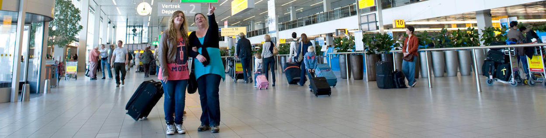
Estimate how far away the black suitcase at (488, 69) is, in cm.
703.1
